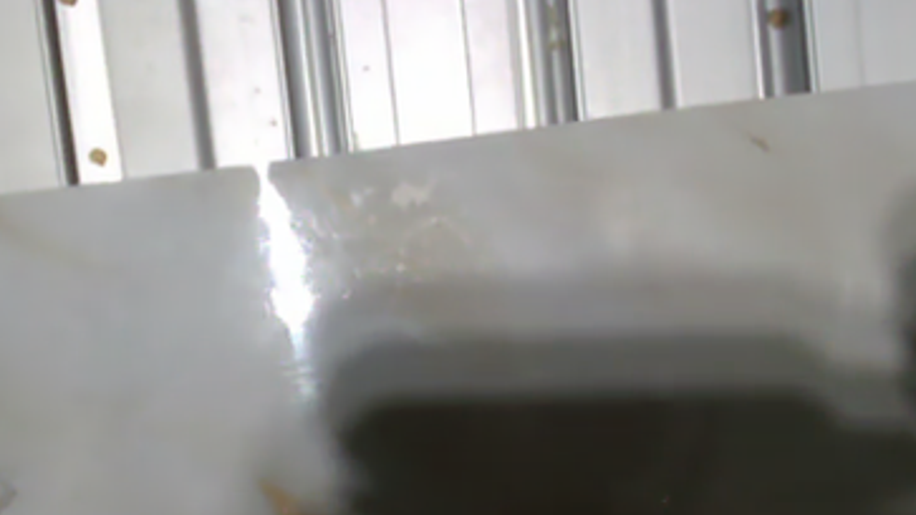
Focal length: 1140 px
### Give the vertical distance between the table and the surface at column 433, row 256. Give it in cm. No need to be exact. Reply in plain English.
It's 0 centimeters up.

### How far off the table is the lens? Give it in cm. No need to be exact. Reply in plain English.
The camera is at 22 centimeters.

